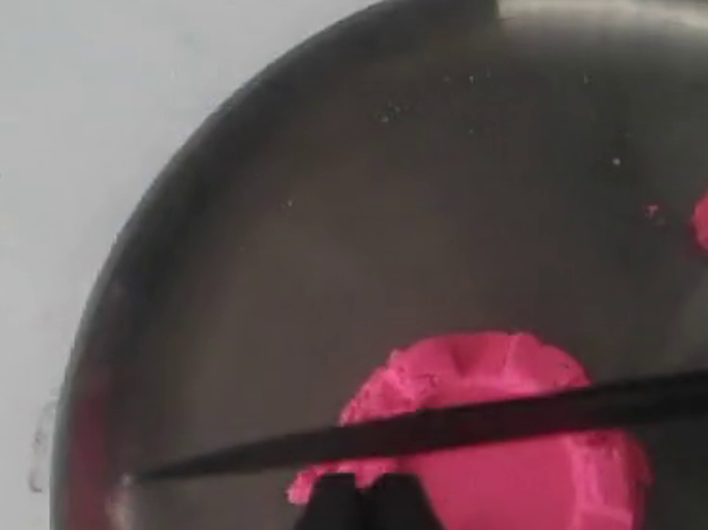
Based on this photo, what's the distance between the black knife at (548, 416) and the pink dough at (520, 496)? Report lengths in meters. 0.021
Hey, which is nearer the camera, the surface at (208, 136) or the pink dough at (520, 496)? pink dough at (520, 496)
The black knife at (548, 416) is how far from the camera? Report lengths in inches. 8.3
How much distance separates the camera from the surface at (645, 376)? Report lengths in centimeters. 23.0
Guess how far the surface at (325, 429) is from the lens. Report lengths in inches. 9.0
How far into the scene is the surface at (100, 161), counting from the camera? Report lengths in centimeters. 26.5
